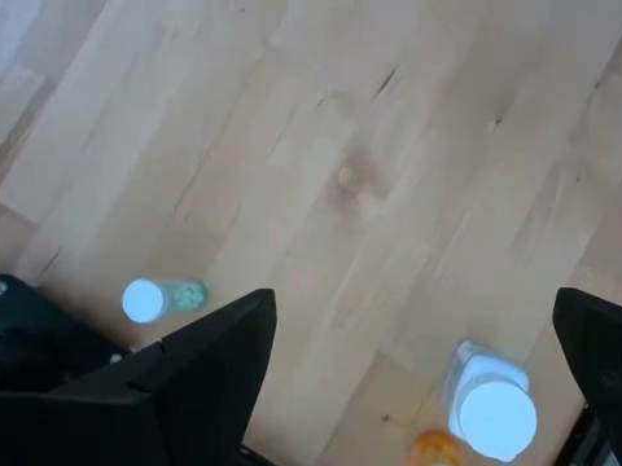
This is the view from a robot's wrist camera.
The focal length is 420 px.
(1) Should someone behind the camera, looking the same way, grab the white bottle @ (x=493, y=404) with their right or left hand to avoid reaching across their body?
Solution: Right
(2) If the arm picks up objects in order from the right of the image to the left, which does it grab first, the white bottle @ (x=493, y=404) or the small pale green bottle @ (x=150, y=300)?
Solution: The white bottle
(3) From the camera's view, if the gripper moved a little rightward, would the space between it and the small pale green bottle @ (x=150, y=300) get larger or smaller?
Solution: Larger
